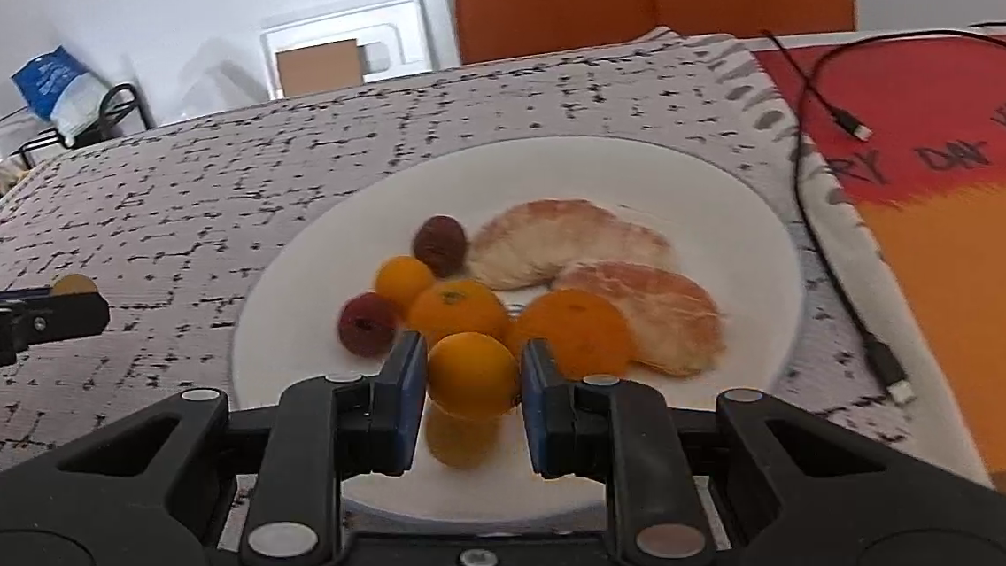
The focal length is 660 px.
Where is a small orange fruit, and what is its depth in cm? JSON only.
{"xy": [590, 336], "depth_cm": 19.7}
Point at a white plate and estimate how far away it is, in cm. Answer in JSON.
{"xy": [732, 244], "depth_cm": 23.3}
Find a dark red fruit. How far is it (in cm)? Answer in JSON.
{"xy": [368, 320], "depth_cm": 24.2}
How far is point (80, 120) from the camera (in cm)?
166.3
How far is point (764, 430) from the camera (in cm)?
7.6
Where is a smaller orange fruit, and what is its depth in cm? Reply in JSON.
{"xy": [393, 276], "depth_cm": 25.8}
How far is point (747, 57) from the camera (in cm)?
42.1
